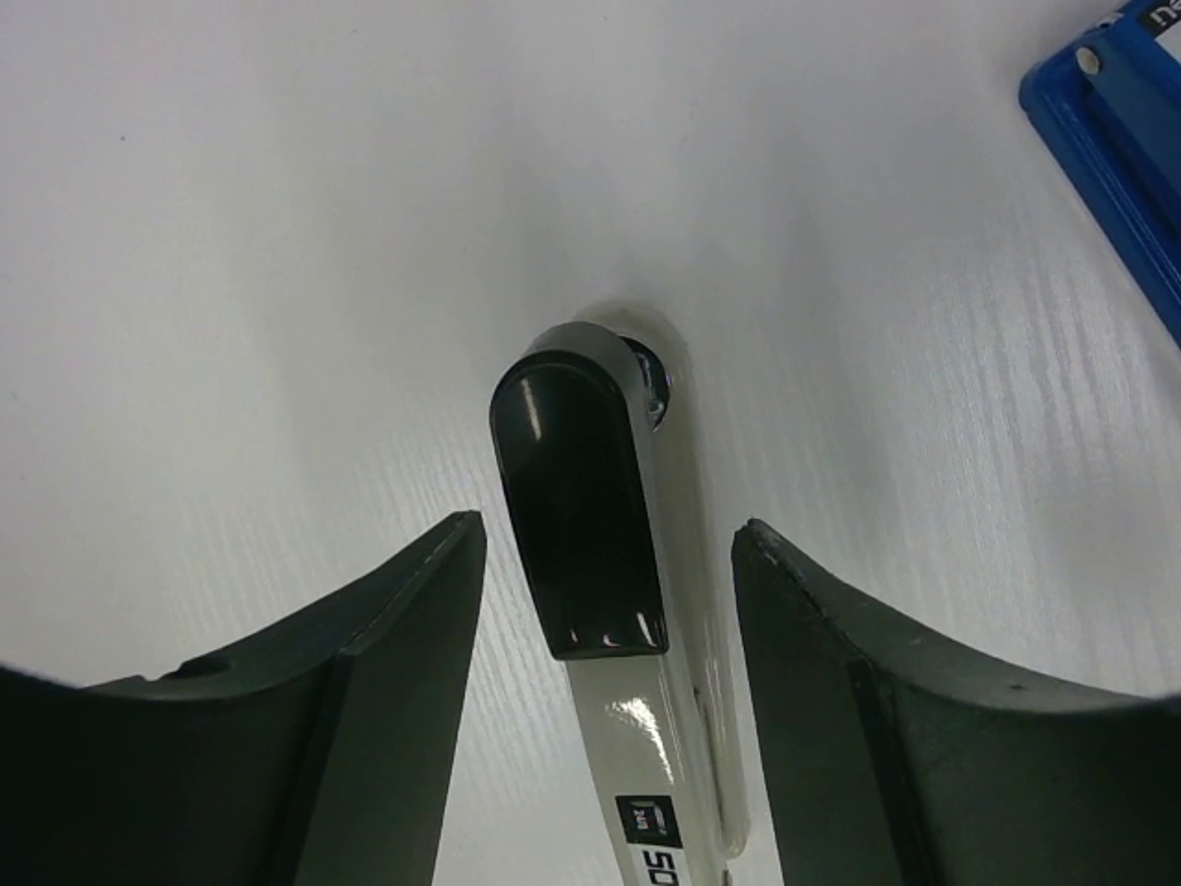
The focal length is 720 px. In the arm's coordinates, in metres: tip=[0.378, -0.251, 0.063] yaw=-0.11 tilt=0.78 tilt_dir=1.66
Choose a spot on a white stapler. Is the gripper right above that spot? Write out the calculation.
White stapler: pixel (578, 517)
Spot straight below the gripper: (604, 537)
Gap right in the picture ≈ 0.000 m
Gap up in the picture ≈ 0.009 m
Picture right, in the arm's axes = (cos(yaw), sin(yaw)) = (cos(-0.11), sin(-0.11)) = (0.994, -0.110)
Picture up, in the arm's axes = (-sin(yaw), cos(yaw)) = (0.110, 0.994)
Move = gap right * picture right + gap up * picture up = 0.000 * (0.994, -0.110) + 0.009 * (0.110, 0.994) = (0.001, 0.009) m
New position = tip + move = (0.378, -0.251) + (0.001, 0.009) = (0.379, -0.242) m
Length of the move = sqrt(0.001^2 + 0.009^2) = 0.009 m
Lined up (within 0.02 m)? 0.009 < 0.02, so yes
